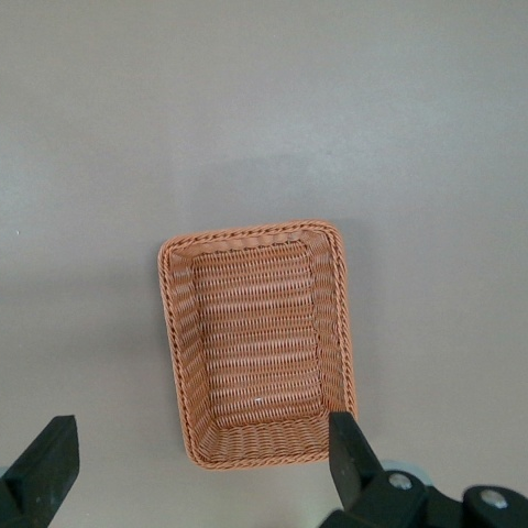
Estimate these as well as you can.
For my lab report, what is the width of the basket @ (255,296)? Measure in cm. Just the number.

24.0

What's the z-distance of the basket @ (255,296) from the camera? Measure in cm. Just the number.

62.4

